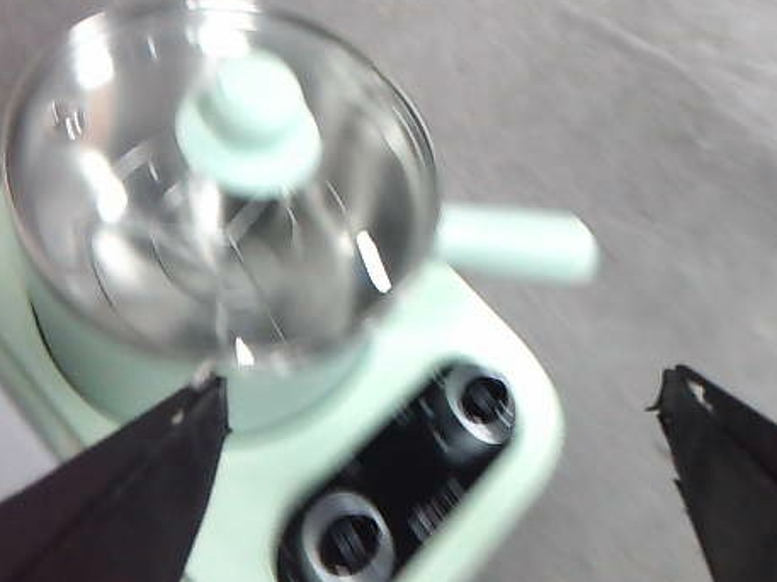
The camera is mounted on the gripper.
How far away along the pointing direction is the lid from the gripper fingertips, in cm? Just the number. Answer: 14.8
With a tolerance of 3 cm, is the gripper pointed at the lid? True or false? Answer: False
